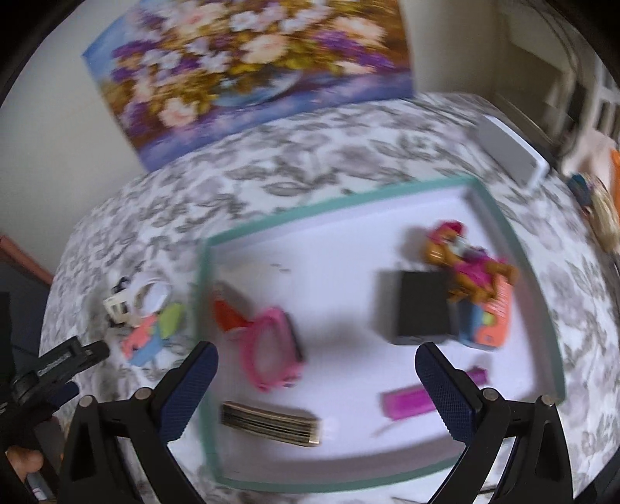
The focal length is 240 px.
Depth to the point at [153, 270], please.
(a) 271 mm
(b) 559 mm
(a)
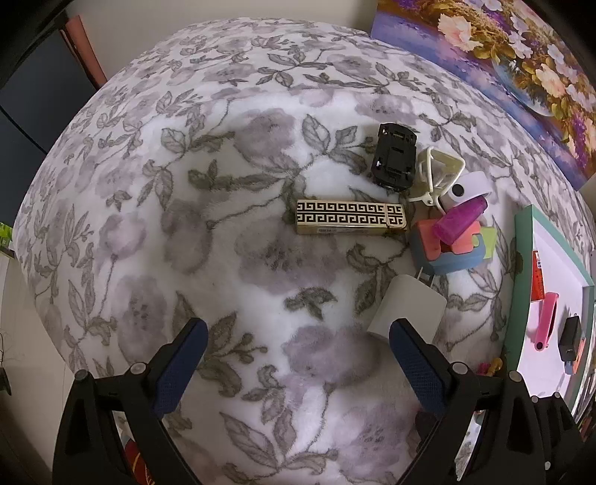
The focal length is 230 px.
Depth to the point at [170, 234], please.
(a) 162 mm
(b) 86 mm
(a)
